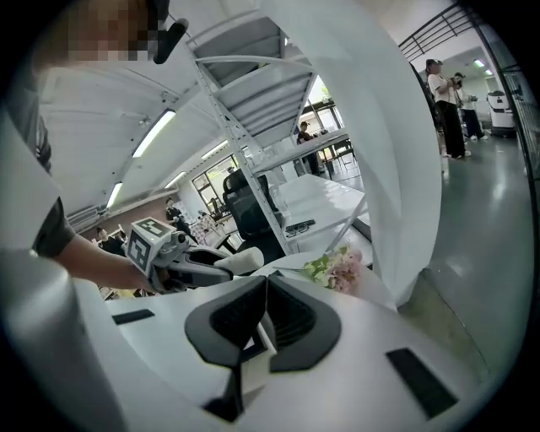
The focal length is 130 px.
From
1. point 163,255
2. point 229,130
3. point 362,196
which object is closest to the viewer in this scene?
point 163,255

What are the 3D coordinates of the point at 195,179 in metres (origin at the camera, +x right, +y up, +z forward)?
(-3.142, 1.455, 4.784)

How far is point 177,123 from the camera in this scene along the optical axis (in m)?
2.061

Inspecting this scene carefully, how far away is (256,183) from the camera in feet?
1.780

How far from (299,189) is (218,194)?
164.33 inches

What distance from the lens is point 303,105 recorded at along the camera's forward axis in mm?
916

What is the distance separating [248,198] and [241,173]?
25.6 centimetres

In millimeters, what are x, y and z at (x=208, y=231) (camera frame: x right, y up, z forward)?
(-1825, -524, 3539)

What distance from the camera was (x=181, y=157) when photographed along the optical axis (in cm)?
358.5

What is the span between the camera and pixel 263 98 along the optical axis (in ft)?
2.166

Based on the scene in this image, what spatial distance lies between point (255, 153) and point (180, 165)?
2.853m

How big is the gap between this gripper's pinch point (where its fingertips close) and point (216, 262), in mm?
128

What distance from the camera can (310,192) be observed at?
1222 mm

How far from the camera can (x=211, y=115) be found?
8.062 ft

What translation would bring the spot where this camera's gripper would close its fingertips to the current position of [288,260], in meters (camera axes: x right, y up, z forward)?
(0.078, -0.123, 0.357)

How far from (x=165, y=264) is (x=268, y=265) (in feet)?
1.271

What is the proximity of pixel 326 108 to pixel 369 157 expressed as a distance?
226.50 inches

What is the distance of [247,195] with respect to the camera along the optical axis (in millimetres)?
1228

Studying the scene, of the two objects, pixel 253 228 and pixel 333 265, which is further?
pixel 253 228

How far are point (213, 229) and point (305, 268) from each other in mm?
3768

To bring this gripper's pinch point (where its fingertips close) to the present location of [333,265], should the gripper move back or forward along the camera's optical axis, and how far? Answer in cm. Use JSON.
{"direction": "forward", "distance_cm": 14.4}

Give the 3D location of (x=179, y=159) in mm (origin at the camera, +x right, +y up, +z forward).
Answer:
(-3095, 1871, 3585)

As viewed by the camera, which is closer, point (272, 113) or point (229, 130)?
point (229, 130)

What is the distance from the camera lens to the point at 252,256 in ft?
0.595

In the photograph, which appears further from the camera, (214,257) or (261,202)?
(261,202)

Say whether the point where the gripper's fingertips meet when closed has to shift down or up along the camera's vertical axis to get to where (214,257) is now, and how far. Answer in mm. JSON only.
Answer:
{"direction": "down", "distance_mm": 35}

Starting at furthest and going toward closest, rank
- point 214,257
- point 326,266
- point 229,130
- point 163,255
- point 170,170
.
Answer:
point 170,170 → point 229,130 → point 326,266 → point 214,257 → point 163,255
